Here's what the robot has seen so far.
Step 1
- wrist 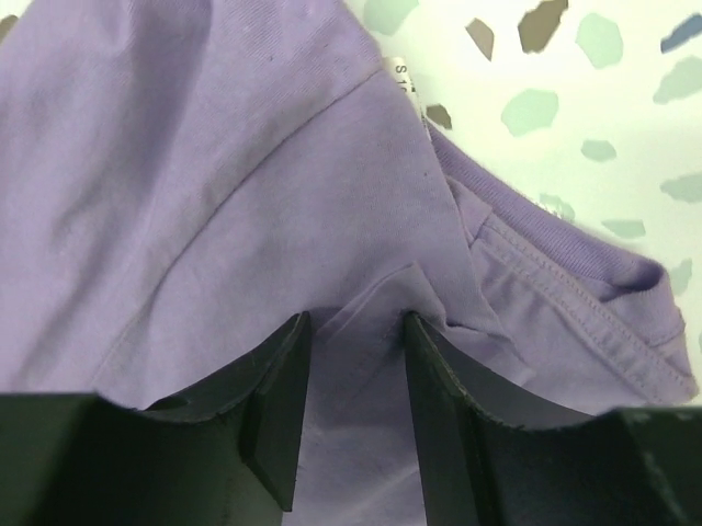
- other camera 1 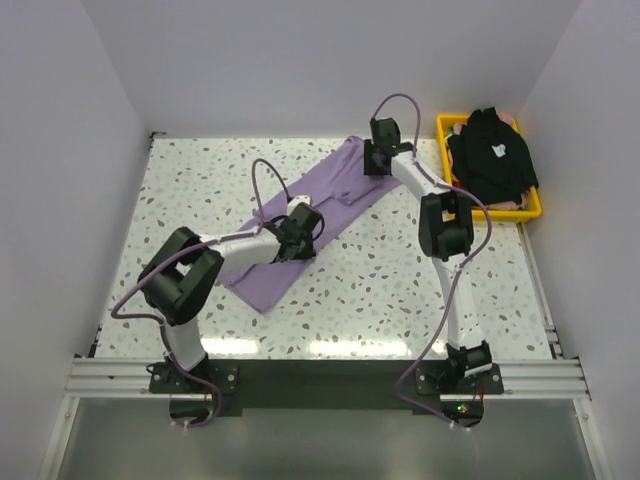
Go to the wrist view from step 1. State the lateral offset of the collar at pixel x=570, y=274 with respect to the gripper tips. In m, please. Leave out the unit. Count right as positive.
0.074
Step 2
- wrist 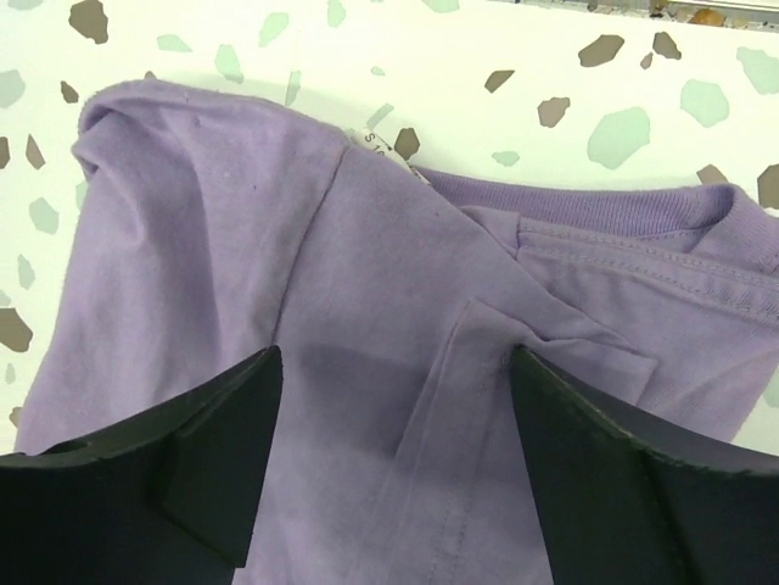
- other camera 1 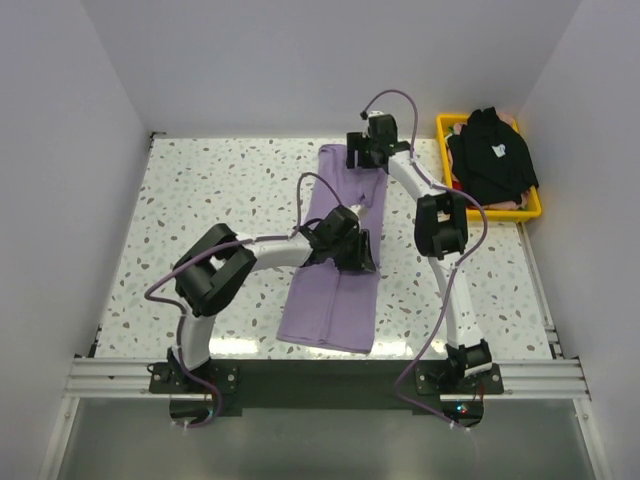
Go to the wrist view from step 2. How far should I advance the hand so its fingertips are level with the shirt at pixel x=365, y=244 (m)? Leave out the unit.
0.025
